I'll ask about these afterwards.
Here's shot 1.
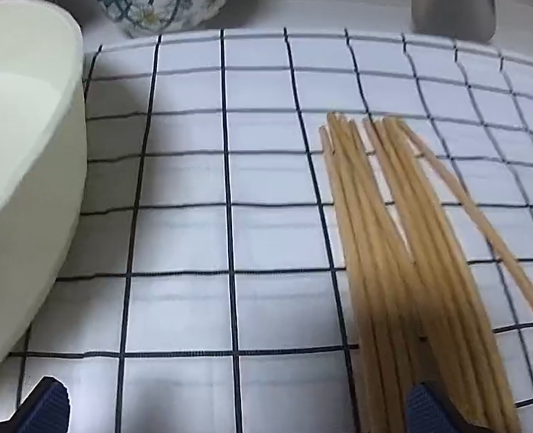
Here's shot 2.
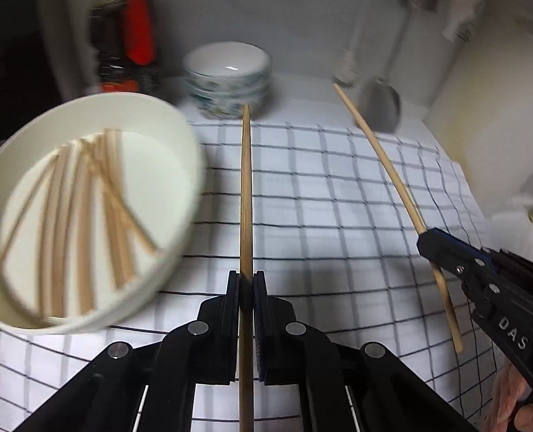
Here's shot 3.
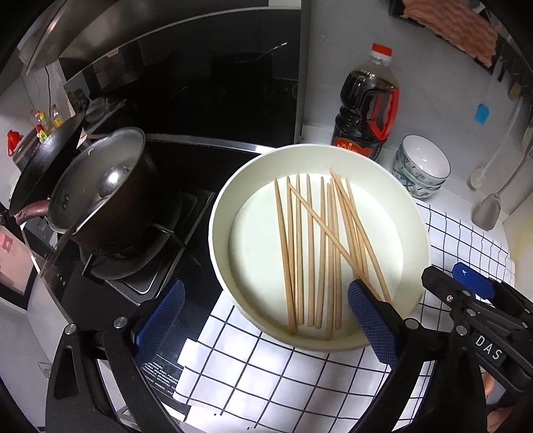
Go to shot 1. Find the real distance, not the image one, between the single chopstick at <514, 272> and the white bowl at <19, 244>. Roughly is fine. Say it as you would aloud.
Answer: Twenty-three centimetres.
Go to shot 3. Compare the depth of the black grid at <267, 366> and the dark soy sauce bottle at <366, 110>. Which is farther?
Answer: The dark soy sauce bottle.
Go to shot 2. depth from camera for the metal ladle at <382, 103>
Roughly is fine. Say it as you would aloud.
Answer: Thirty-six centimetres.
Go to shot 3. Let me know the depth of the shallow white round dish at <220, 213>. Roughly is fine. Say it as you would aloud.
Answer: Twenty-five centimetres.
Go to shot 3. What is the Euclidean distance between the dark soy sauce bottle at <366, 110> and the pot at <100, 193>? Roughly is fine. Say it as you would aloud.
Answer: Forty-seven centimetres.
